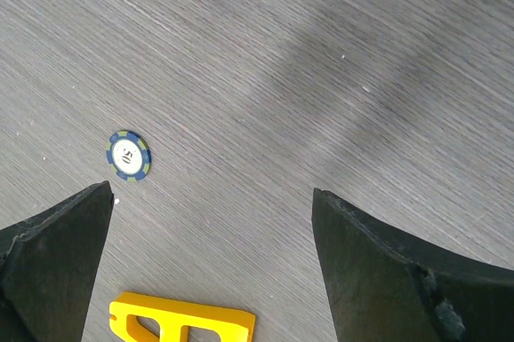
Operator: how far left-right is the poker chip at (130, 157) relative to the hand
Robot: 63 mm left
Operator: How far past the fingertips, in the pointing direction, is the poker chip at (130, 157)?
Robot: 99 mm
